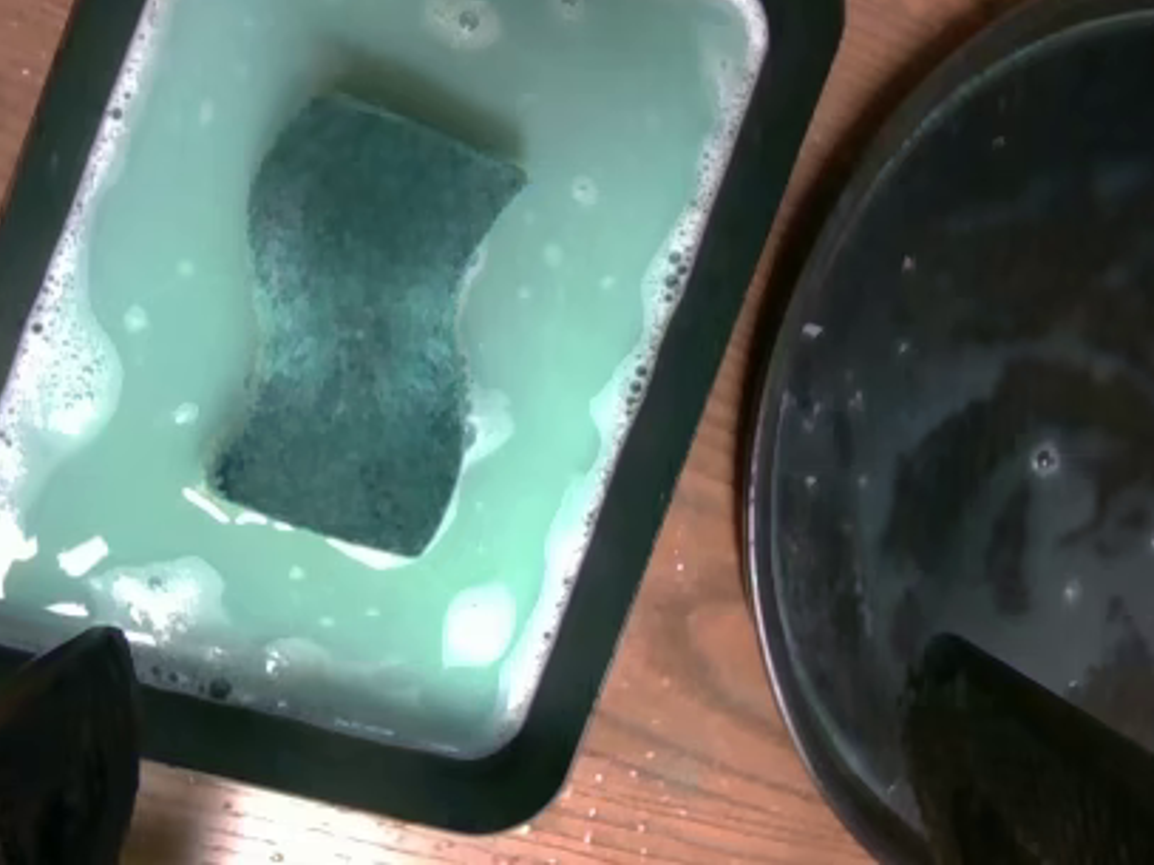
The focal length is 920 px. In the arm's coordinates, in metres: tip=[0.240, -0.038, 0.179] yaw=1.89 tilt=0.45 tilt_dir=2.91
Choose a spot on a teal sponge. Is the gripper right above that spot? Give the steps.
Teal sponge: pixel (361, 327)
Where the gripper would land: (367, 433)
Gap right in the image ≈ -0.002 m
Gap up in the image ≈ 0.029 m
Image right, in the arm's axes = (cos(yaw), sin(yaw)) = (cos(1.89), sin(1.89)) = (-0.314, 0.949)
Image up, in the arm's axes = (-sin(yaw), cos(yaw)) = (-0.949, -0.314)
Move = gap right × image right + gap up × image up = -0.002 × (-0.314, 0.949) + 0.029 × (-0.949, -0.314) = (-0.027, -0.011) m
New position = tip + move = (0.240, -0.038) + (-0.027, -0.011) = (0.213, -0.049) m
Distance to move = √((-0.027)² + (-0.011)²) = 0.029 m
Lined up (within 0.02 m)? 0.029 ≥ 0.02, so no
